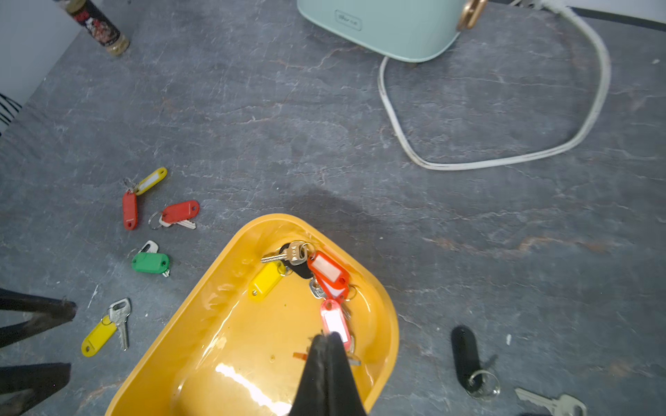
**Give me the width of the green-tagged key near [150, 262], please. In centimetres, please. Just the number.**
4.6

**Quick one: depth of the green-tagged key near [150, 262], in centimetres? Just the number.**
28.5

